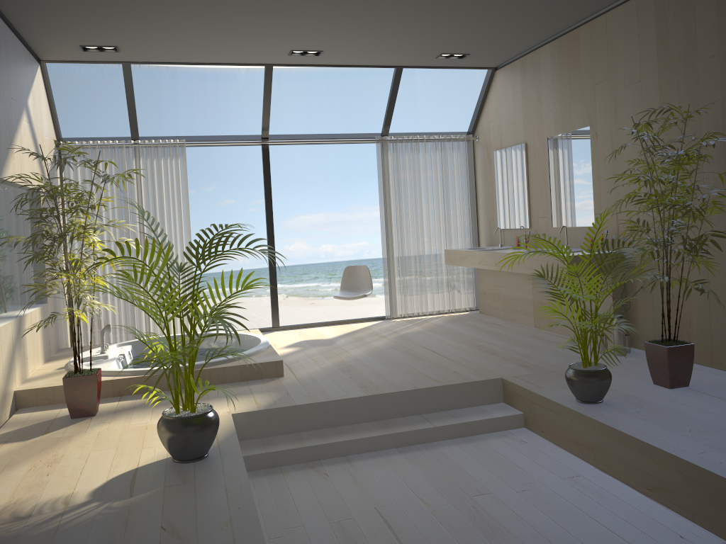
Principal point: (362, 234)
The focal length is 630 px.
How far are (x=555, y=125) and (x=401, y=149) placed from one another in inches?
74.5

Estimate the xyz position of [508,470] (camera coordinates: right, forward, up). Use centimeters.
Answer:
(79, 339, -128)

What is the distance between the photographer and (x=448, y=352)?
5258 millimetres

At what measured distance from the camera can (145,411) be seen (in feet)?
13.1

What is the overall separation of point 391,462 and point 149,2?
347cm

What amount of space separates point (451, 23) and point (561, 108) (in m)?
1.34

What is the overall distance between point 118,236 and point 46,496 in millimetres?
3958

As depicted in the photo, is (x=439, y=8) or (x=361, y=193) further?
(x=361, y=193)

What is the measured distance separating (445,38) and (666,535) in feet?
14.3

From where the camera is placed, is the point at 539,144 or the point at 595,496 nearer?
the point at 595,496

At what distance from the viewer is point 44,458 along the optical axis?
322cm

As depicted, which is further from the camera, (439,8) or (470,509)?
(439,8)

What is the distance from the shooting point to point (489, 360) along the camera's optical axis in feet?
15.9

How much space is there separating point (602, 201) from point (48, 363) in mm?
4769

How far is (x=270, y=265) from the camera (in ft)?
22.6

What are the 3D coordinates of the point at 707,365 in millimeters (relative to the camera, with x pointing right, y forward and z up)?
(2365, 4312, -899)

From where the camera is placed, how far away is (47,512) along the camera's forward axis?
2.58 meters

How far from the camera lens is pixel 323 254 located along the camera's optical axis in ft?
56.9

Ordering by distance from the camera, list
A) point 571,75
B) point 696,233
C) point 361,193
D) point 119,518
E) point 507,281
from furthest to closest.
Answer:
point 361,193 → point 507,281 → point 571,75 → point 696,233 → point 119,518

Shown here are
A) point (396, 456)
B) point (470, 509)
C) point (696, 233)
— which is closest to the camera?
point (470, 509)

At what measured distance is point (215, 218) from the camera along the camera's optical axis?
1674 cm

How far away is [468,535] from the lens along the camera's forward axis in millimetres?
2715

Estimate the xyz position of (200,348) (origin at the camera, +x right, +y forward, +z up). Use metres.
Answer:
(-1.55, 5.97, -1.09)
